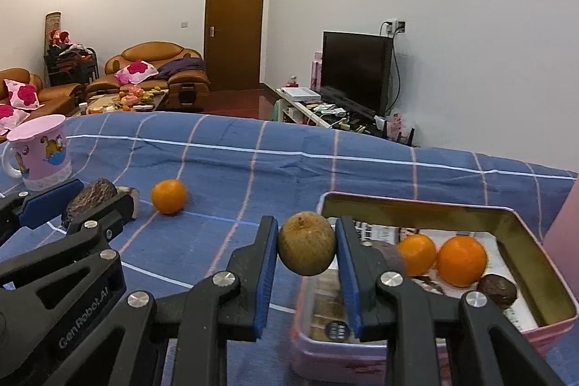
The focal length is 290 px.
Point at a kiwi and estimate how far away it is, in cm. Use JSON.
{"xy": [306, 241], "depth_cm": 10.7}
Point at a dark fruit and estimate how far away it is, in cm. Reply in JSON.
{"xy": [500, 289], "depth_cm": 16.2}
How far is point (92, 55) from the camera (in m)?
3.087
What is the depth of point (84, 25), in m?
2.999
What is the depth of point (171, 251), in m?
0.224
